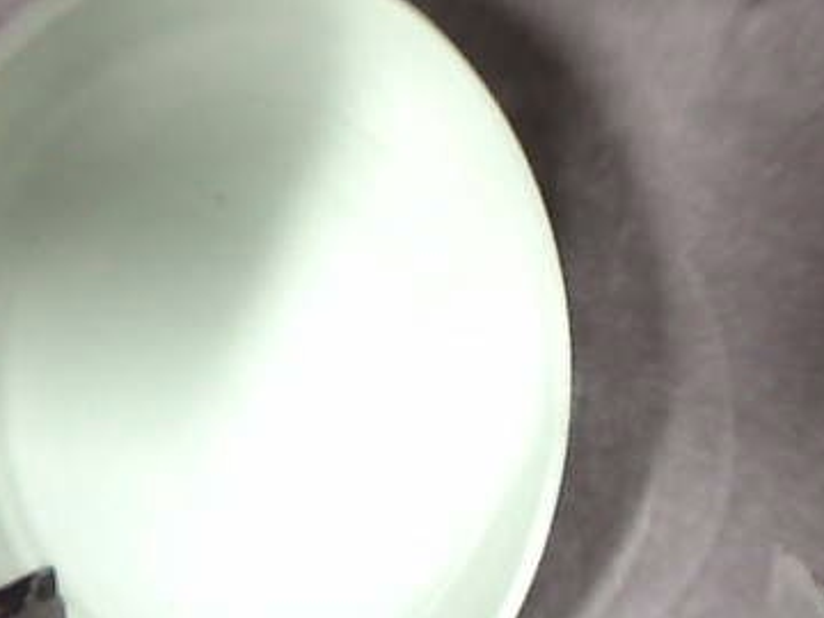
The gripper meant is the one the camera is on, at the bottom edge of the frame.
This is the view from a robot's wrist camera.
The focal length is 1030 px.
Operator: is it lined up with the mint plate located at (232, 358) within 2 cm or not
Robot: No.
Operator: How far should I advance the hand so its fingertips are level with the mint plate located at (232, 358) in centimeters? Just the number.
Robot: 12.1
